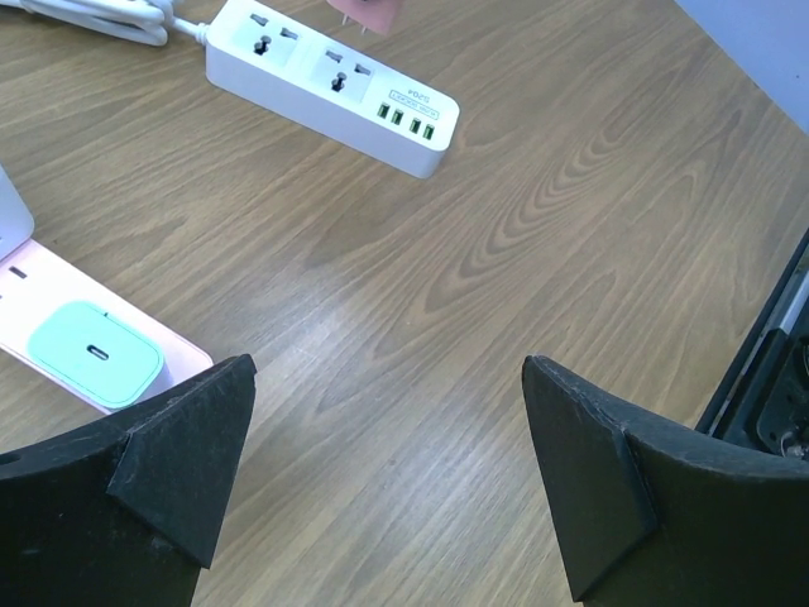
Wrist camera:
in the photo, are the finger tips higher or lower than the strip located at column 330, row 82 lower
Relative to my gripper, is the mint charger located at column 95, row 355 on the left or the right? left
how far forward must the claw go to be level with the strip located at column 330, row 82 8.5 inches
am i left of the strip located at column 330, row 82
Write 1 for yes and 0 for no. 0
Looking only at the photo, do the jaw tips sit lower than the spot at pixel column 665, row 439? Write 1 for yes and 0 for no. 0
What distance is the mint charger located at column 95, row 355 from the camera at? 6.9 inches
